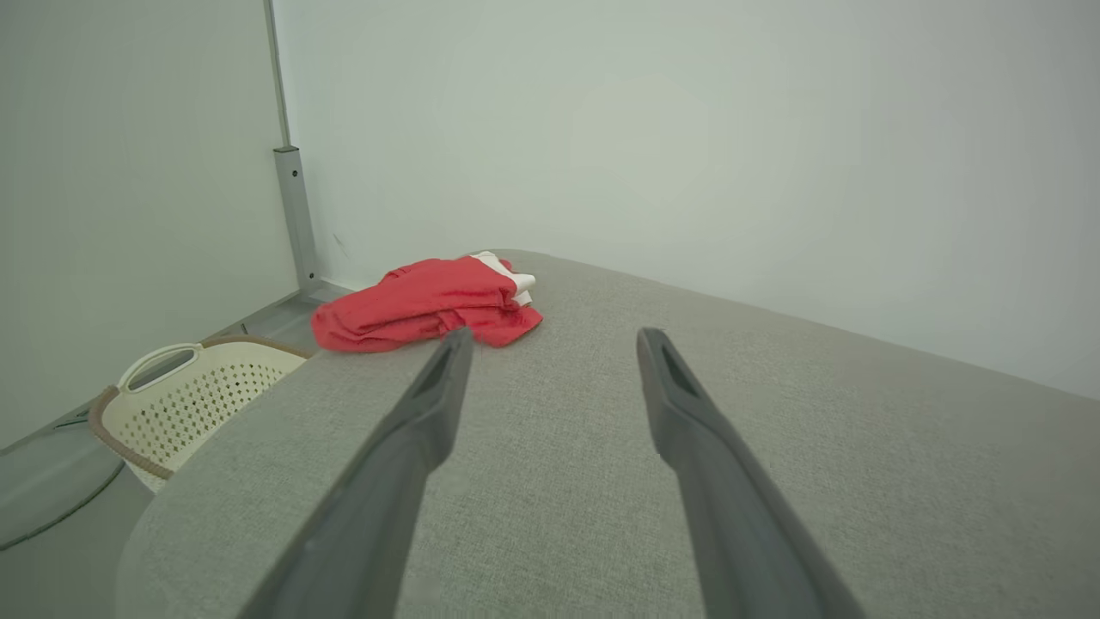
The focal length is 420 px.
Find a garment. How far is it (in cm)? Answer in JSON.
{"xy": [436, 295], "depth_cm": 35.7}
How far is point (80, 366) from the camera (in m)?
0.557
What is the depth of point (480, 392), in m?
0.320
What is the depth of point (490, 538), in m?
0.233
